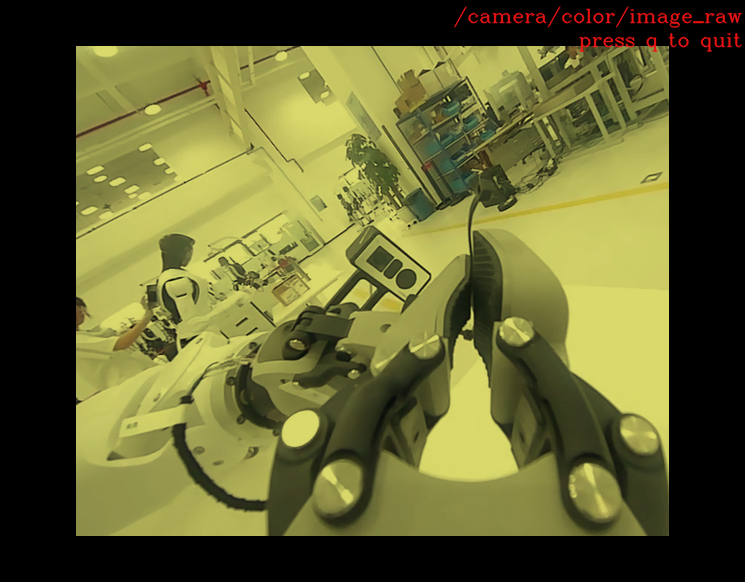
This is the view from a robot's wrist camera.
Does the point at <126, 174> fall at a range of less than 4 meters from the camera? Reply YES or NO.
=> NO
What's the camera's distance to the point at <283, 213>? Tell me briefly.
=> Its depth is about 7.05 meters.
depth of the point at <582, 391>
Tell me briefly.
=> It's 0.07 meters away.
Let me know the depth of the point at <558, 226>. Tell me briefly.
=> Somewhere near 2.27 meters.
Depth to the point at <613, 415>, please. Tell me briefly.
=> The depth is 0.06 meters.
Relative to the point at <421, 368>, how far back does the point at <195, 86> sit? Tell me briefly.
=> Estimated 6.84 meters.
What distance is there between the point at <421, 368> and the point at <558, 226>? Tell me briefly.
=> Estimated: 2.65 meters.
